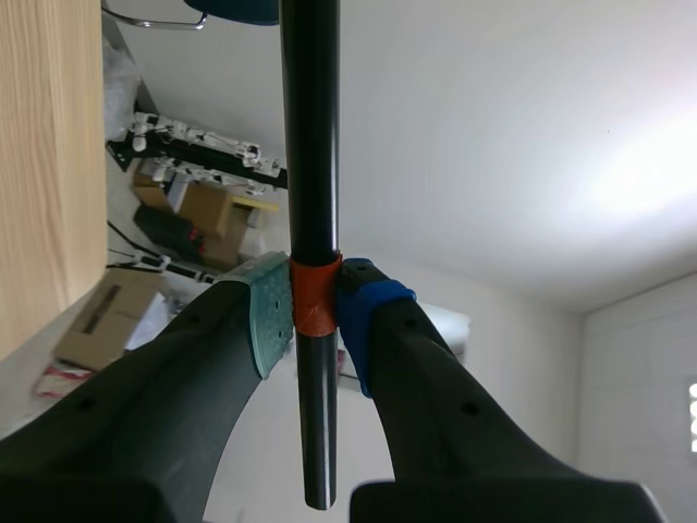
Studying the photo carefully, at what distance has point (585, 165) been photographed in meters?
1.457

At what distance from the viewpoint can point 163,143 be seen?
1.667 meters

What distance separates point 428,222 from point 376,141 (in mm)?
581

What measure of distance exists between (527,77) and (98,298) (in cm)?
184.7

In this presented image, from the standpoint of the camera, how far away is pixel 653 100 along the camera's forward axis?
3.833 ft

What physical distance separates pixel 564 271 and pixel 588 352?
0.591 meters

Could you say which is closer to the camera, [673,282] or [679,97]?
[679,97]

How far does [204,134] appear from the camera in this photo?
160.7cm

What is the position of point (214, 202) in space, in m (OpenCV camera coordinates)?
(-0.708, -0.286, 2.133)

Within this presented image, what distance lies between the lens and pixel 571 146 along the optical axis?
1.397m

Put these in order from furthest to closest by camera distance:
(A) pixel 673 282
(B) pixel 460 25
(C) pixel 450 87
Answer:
(A) pixel 673 282 → (C) pixel 450 87 → (B) pixel 460 25

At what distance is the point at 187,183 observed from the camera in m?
2.149

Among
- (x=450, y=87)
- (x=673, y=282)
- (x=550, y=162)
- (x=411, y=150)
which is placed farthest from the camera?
(x=673, y=282)

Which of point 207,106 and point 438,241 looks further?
point 438,241

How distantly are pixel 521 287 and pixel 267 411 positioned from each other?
155.6 cm

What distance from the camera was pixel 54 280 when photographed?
1.493 ft

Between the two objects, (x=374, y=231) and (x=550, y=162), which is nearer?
(x=550, y=162)

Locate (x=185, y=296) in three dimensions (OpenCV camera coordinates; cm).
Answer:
(-85.7, 19.1, 214.7)

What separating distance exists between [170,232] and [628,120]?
6.094 ft

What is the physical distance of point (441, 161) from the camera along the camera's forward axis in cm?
164.8

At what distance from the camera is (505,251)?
2116 millimetres

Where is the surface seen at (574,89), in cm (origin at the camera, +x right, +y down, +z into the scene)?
(62.6, -48.4, 120.4)

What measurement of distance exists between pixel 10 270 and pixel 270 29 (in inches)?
44.64
